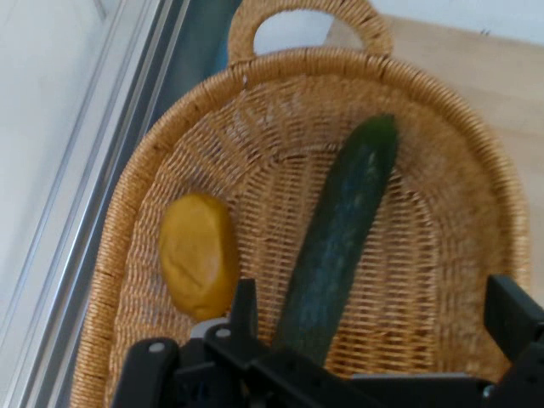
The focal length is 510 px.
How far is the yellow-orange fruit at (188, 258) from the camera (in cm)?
36.0
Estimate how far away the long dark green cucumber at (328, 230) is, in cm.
33.4
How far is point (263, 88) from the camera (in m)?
0.375
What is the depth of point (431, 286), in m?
0.345
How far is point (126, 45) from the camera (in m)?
0.537
